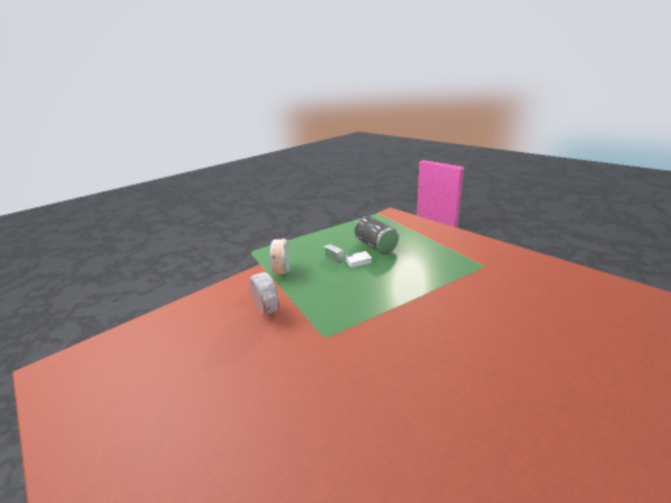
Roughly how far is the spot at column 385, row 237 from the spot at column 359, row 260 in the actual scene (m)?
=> Approximately 0.091 metres
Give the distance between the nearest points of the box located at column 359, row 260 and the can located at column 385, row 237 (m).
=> Approximately 0.022 metres
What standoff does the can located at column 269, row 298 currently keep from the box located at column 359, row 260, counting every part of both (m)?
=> Approximately 0.222 metres
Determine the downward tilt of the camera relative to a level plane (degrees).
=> Approximately 28 deg
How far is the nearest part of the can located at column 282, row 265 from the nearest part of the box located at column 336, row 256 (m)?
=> Approximately 0.091 metres
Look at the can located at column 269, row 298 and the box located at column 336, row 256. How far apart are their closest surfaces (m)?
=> Approximately 0.210 metres
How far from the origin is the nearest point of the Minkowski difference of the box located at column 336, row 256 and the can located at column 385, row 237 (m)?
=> Approximately 0.078 metres
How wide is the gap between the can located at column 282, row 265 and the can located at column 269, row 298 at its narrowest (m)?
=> Approximately 0.070 metres
